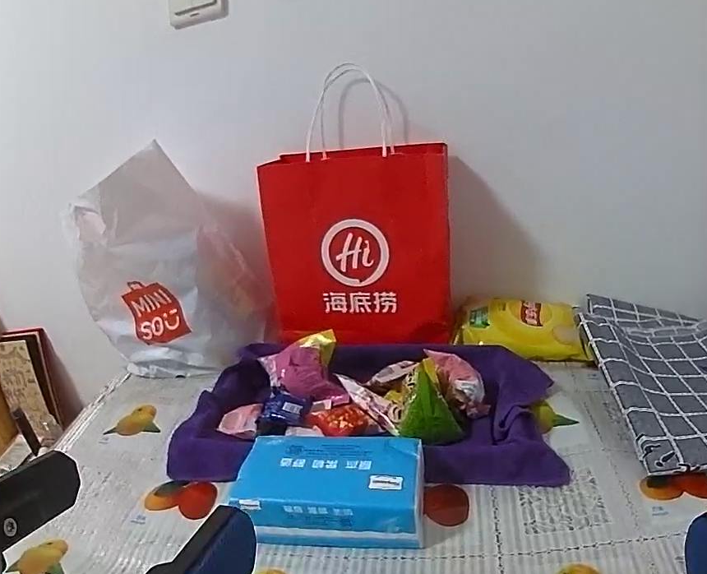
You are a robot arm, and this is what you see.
Input: How far from the spot at pixel x=678, y=504 is the spot at pixel x=557, y=442? Measure in m. Reply in plain English.
Output: approx 0.144m
Input: Find the depth of the spot at pixel x=40, y=362. Measure in m. Reply in plain English.
Output: The depth is 0.893m.
Input: Please determine how far apart the spot at pixel x=40, y=362 and the spot at pixel x=76, y=193 are. Measure in m. Reply in plain English.
Output: Roughly 0.362m.
Input: How far does the spot at pixel x=76, y=193 lie from the point of view of this shot? Measure in m. Reply in plain English.
Output: I'd say 0.769m.
Input: Find the distance between the spot at pixel x=237, y=145 and the camera. Measure in m. Reply in plain English.
Output: The spot at pixel x=237, y=145 sits about 0.698m away.
Input: Please compare the spot at pixel x=518, y=133 and the spot at pixel x=557, y=442 and say which is nearer to the camera. Reply in plain English.
Output: It's the spot at pixel x=557, y=442.
Input: I need the actual distance from the spot at pixel x=518, y=133 to the spot at pixel x=342, y=11, not the on-screen one. Measure in m. Reply in plain English.
Output: 0.288m or so.
